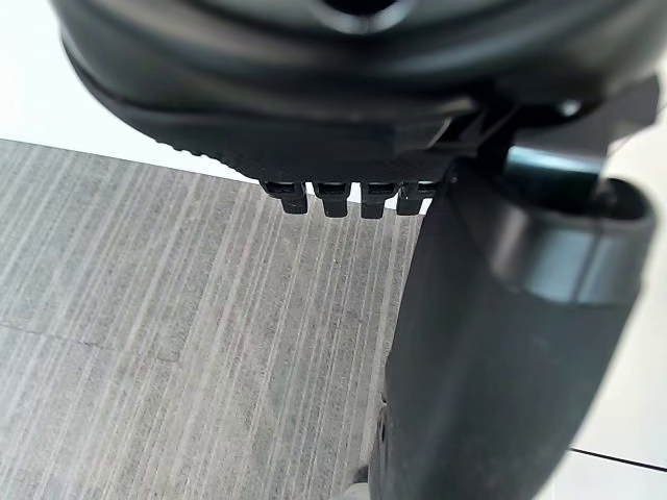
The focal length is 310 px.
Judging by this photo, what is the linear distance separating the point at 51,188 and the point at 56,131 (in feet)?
0.404

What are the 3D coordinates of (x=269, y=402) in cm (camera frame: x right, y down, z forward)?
(-13.7, 24.2, 54.8)

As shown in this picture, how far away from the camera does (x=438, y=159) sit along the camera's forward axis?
0.211ft

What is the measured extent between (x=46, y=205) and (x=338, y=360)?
27.78 inches

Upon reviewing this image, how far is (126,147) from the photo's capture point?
67.6 cm

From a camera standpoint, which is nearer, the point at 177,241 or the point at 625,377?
the point at 625,377

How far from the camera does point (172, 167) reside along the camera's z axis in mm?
700

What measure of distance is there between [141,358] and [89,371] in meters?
0.091

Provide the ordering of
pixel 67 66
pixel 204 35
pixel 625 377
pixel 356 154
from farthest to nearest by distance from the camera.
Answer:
1. pixel 67 66
2. pixel 625 377
3. pixel 356 154
4. pixel 204 35

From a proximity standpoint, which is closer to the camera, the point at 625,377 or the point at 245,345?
the point at 625,377

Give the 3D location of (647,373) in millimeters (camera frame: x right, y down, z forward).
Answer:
(333, 120, 342)

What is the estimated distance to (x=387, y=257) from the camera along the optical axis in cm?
65.1

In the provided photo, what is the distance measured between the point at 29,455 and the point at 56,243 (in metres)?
0.394

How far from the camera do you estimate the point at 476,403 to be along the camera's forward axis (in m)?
0.052

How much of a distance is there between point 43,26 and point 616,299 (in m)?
0.718

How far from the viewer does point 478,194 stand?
0.160 ft

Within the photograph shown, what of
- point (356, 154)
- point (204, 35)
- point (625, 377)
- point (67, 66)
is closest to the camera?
point (204, 35)

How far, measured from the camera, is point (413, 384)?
0.217ft

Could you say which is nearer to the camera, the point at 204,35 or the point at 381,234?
the point at 204,35

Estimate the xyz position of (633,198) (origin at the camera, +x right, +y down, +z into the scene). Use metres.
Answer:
(0.046, -0.011, 0.050)

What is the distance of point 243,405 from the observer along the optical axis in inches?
21.43

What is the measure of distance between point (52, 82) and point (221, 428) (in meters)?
0.677

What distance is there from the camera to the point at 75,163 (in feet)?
2.302
